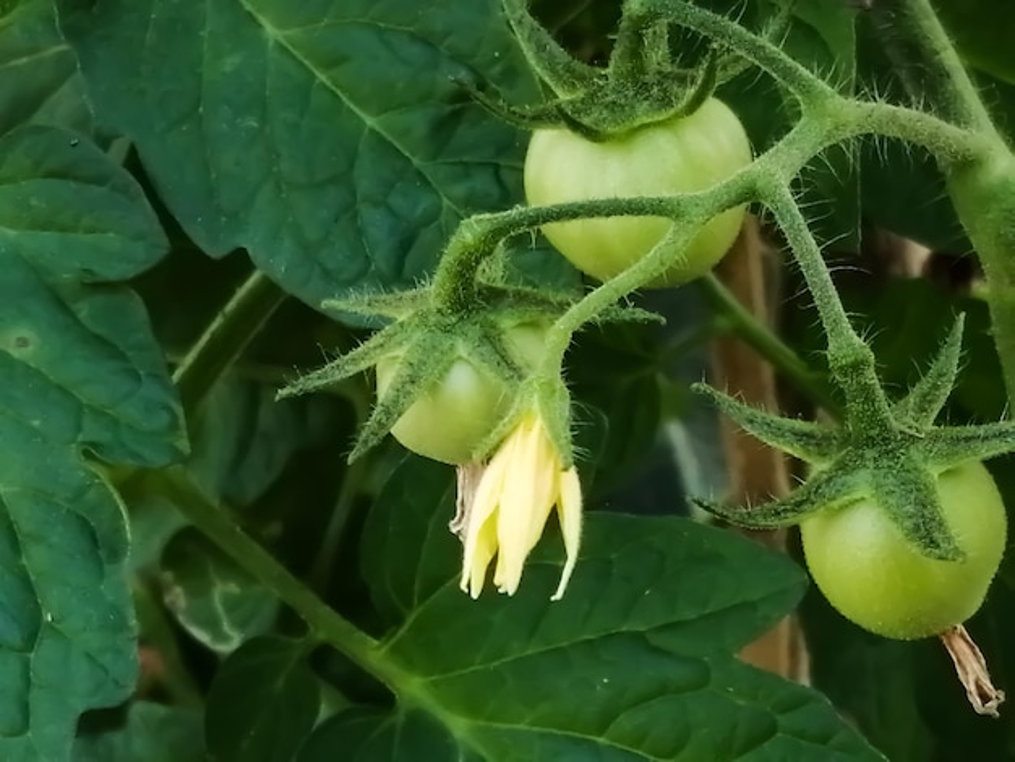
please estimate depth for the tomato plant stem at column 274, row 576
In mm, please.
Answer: approximately 241 millimeters
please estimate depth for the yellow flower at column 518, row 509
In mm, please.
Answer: approximately 172 millimeters
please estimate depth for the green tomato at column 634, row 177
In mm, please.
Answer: approximately 188 millimeters
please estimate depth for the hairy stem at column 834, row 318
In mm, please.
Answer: approximately 177 millimeters
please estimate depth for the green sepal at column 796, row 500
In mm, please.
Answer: approximately 187 millimeters
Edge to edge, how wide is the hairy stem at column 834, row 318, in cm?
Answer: approximately 0.2 centimeters
